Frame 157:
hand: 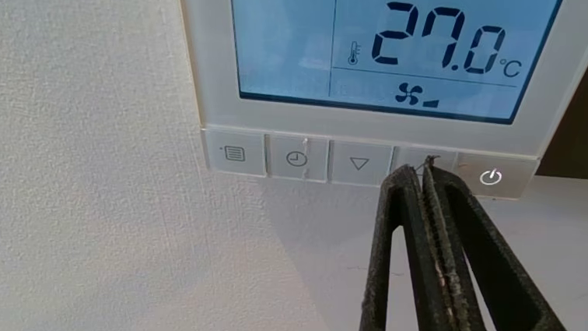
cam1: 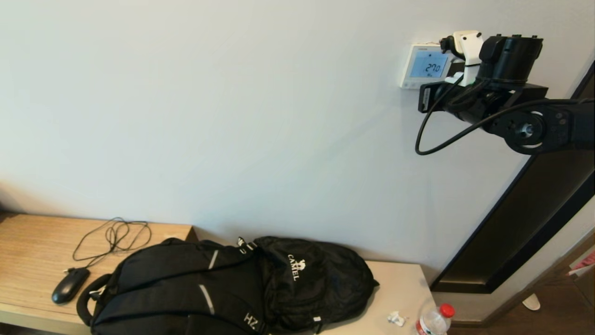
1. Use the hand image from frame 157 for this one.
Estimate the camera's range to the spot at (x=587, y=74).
It's 11.5 cm away.
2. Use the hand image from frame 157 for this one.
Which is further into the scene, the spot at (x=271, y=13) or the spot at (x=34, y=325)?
The spot at (x=34, y=325) is further.
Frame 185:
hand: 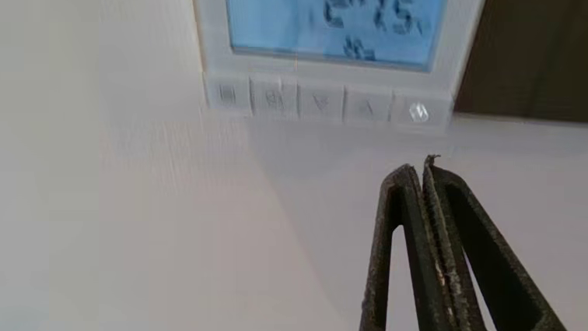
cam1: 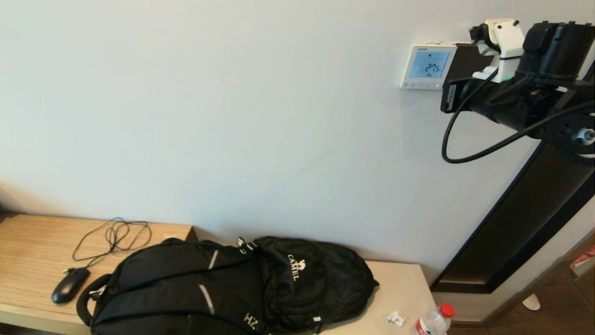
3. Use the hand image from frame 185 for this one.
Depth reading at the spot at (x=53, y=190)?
The spot at (x=53, y=190) sits about 25.3 cm away.
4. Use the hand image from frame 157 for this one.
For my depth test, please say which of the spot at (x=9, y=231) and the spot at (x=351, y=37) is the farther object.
The spot at (x=9, y=231) is farther.
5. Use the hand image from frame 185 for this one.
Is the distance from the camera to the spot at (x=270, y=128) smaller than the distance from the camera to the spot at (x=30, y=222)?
yep
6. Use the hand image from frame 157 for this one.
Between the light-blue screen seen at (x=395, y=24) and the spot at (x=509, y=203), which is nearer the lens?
The light-blue screen seen at (x=395, y=24) is closer.
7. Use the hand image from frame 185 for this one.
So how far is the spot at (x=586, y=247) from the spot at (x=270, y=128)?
Roughly 17.4 cm in a straight line.
